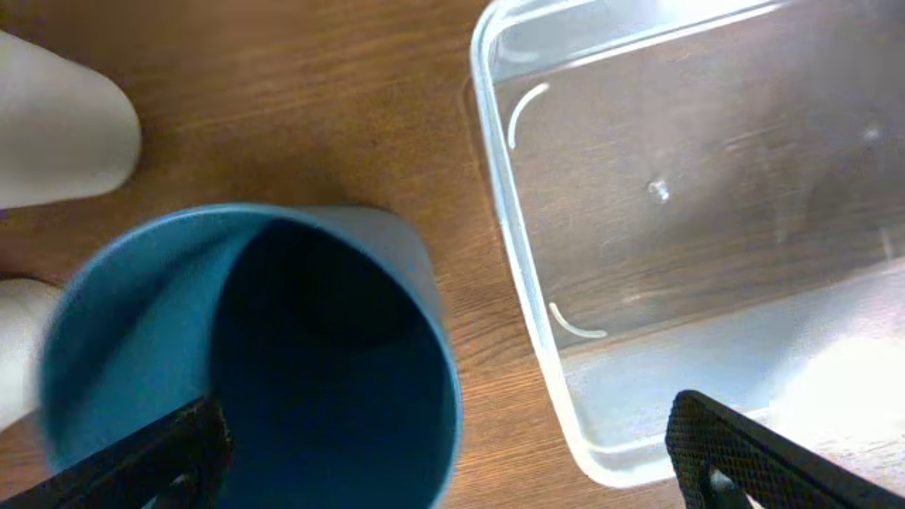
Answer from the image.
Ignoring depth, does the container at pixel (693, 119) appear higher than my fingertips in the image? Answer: Yes.
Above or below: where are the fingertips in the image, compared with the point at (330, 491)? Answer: In the image, the fingertips are above the point at (330, 491).
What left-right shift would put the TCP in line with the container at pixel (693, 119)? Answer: Close to 13.3 cm to the right.
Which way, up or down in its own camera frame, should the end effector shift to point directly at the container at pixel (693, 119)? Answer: The gripper should go up.
